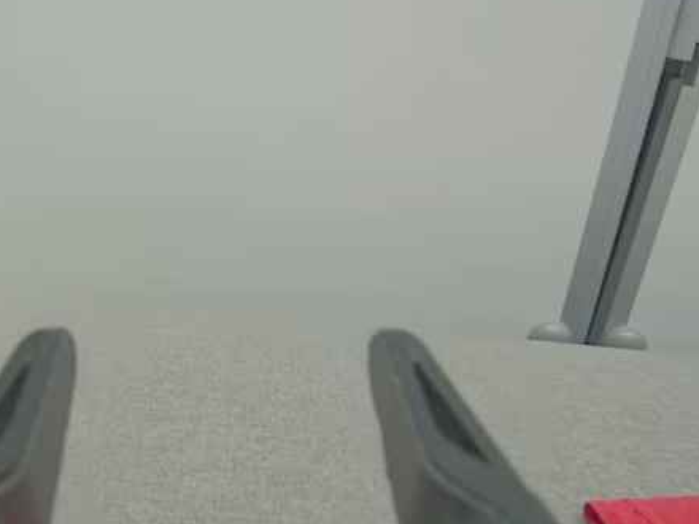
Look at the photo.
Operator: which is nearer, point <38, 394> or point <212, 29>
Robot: point <38, 394>
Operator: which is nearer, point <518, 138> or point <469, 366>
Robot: point <469, 366>
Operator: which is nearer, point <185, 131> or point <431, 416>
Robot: point <431, 416>
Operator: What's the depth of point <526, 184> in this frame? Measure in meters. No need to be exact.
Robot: 0.71
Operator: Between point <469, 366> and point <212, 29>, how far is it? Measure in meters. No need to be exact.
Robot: 0.38
